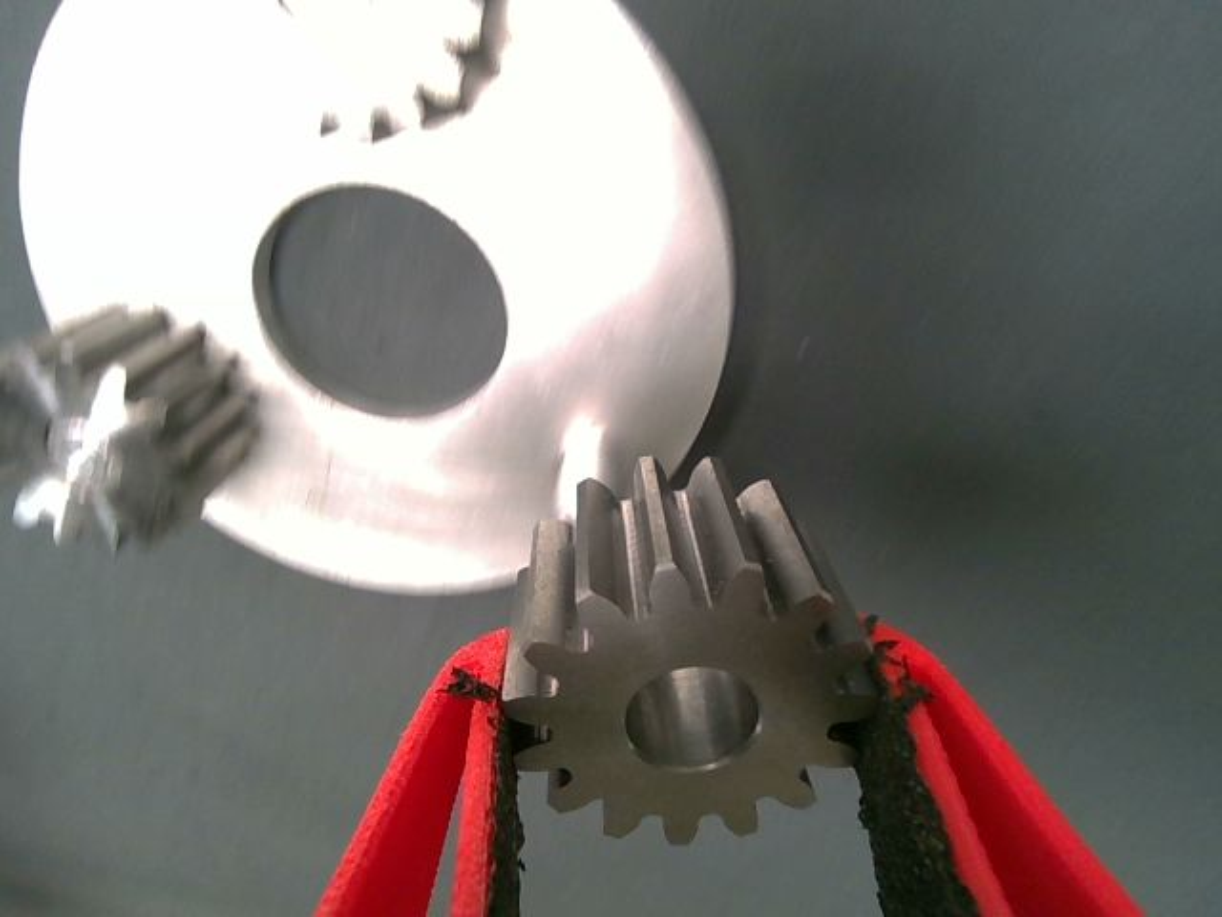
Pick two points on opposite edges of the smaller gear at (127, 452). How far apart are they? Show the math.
Real size ≈ 4.2 cm
Edge pixels: (127, 310), (127, 535)
Size in the image = 535 - 310 = 225 px
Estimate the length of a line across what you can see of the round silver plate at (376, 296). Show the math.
Real size ≈ 13.5 cm
Edge pixels: (41, 296), (730, 296)
Size in the image = 730 - 41 = 689 px
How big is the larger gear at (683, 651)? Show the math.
Real size ≈ 4.2 cm
Edge pixels: (655, 463), (707, 813)
Size in the image = √((707 - 655)² + (813 - 463)²) = 354 px
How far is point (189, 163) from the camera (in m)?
0.130
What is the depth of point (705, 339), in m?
0.143
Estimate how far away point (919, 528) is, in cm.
17.2
